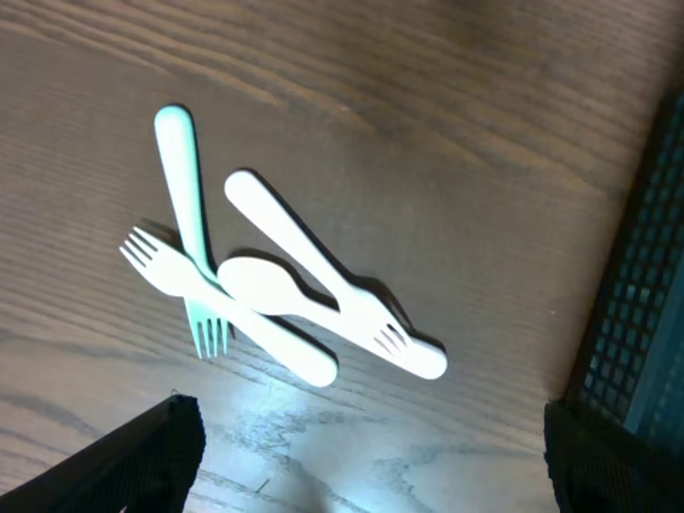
Input: How far is it from the fingertips to the white spoon near column 255, row 280? Round it. Reply in plain English.
Output: Straight-line range from the fingertips to the white spoon near column 255, row 280: 8 inches.
Input: what sideways move puts the gripper in line with the white fork near column 167, row 268? Round it. Use a full sentence.
Output: With respect to the gripper tips, the lateral displacement of the white fork near column 167, row 268 is 5 inches to the left.
Input: Distance the end effector must still advance to draw level with the white fork near column 167, row 268? Round it. Use a full sentence.
Output: In the gripper's forward direction, the gap from the tips to the white fork near column 167, row 268 measures 7 inches.
